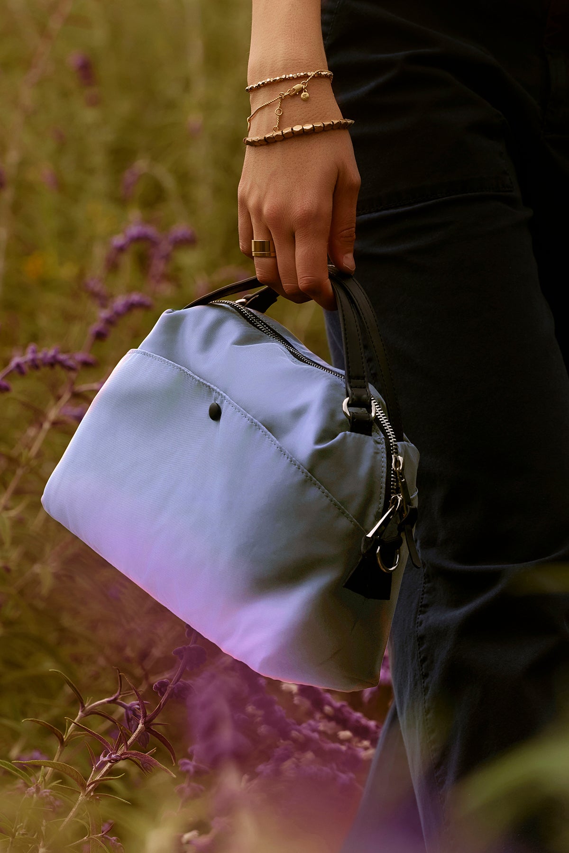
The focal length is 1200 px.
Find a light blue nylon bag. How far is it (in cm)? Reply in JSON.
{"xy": [243, 491], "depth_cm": 75.0}
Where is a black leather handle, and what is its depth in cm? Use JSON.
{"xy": [352, 340], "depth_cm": 77.0}
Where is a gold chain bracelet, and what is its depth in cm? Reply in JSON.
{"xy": [298, 131], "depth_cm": 76.7}
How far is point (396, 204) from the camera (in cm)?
81.7
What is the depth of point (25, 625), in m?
1.123
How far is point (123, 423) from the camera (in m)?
0.836
